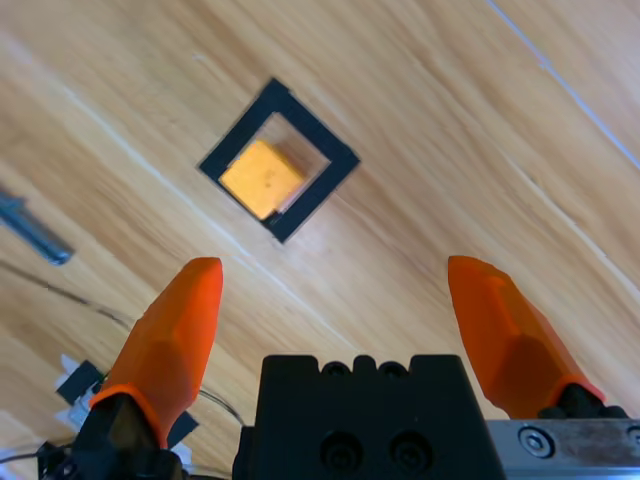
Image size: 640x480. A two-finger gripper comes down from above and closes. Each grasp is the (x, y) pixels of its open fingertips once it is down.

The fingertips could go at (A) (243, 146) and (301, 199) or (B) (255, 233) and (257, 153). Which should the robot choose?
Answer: A

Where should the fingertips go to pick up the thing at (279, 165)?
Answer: [[241, 206], [297, 147]]

